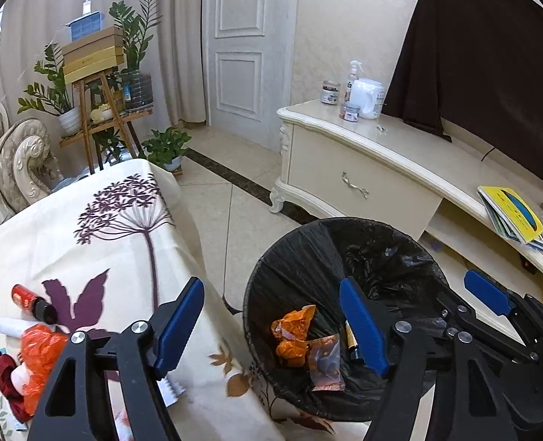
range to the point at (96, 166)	1.039m.
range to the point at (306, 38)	1.030m.
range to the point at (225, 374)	0.118m.
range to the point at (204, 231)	1.065m.
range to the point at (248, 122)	1.690m.
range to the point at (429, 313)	0.250m.
